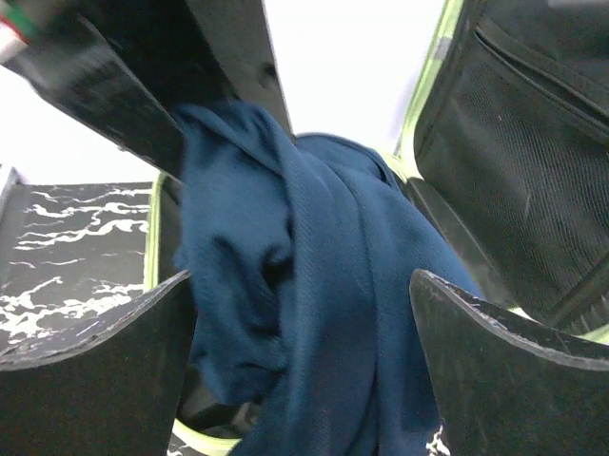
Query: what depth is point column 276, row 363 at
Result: 5.1 in
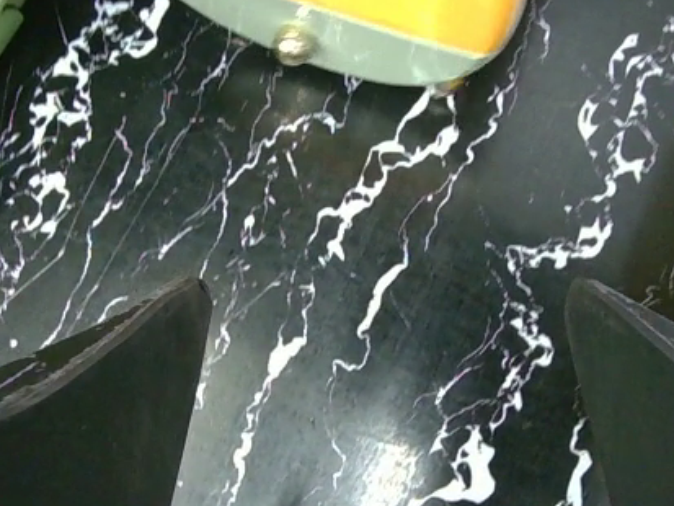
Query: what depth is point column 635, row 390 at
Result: 4.1 in
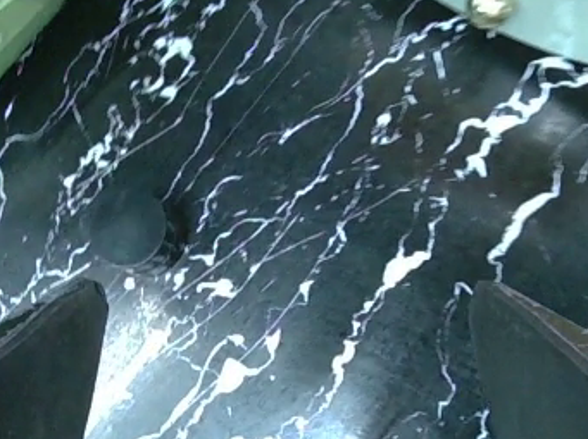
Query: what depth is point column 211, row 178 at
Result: 15.6 in
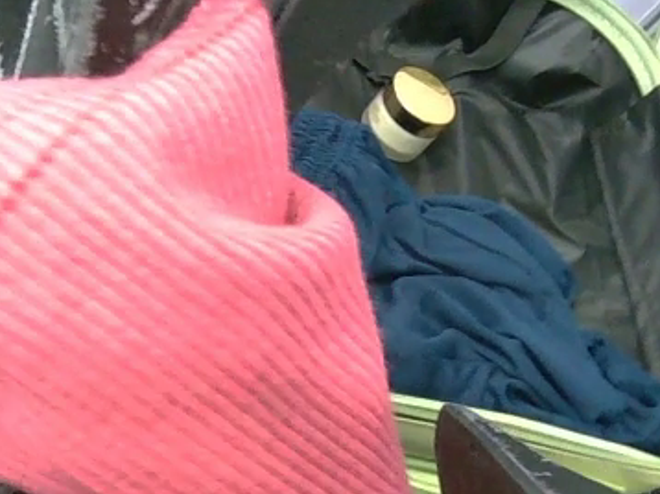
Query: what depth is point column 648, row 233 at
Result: 21.6 in
